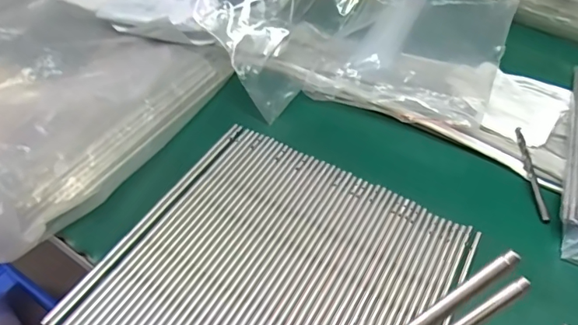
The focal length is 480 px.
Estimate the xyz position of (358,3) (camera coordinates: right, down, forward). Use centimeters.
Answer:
(7.6, -17.6, 53.3)

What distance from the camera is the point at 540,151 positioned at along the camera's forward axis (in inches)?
18.72

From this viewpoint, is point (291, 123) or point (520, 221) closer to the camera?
point (520, 221)

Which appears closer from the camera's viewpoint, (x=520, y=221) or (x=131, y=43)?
(x=520, y=221)

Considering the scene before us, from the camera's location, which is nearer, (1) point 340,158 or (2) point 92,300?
(2) point 92,300

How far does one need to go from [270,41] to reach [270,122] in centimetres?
8.6

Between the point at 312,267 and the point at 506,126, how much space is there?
0.806ft

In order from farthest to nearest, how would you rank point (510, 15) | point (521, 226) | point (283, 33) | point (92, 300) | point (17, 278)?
point (17, 278), point (510, 15), point (283, 33), point (521, 226), point (92, 300)

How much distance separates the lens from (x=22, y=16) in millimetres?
600

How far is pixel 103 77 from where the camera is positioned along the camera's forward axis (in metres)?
0.486

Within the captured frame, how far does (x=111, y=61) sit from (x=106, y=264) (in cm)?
22.5

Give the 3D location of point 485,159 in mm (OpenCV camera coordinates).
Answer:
(198, -3, 487)

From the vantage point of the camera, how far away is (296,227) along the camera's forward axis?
1.488 feet

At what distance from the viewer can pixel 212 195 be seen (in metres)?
0.458

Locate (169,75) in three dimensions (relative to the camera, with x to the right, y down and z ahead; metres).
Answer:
(-0.129, -0.095, 0.528)

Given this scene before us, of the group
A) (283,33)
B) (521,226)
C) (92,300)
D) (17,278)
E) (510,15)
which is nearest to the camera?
(92,300)

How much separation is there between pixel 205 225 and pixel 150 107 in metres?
0.143

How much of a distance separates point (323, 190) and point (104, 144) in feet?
0.706

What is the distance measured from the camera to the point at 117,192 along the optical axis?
45.5 cm

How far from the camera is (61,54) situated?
1.651ft

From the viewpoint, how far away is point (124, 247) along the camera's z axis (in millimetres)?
413

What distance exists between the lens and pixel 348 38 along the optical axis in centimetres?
58.4
